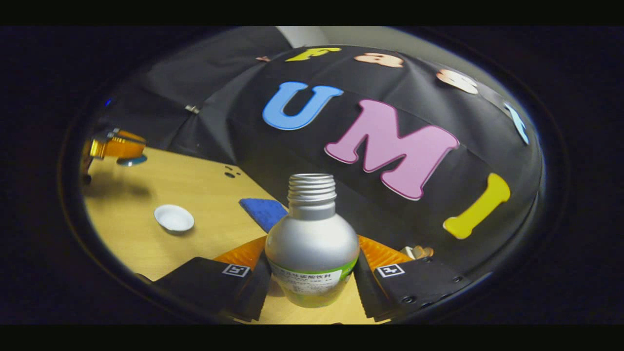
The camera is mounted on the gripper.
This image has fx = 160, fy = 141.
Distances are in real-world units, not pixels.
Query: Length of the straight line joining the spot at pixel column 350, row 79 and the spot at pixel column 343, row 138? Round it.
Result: 28 centimetres
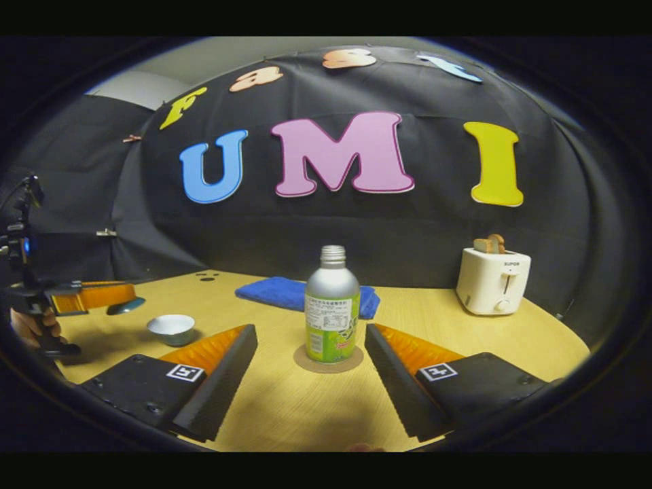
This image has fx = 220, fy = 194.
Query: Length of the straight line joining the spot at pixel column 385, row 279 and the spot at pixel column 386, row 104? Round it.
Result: 57 centimetres
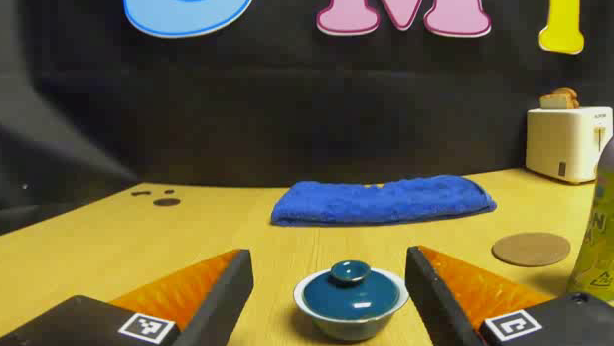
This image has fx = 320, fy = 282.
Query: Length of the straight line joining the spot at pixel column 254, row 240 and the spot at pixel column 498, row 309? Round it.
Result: 32 centimetres
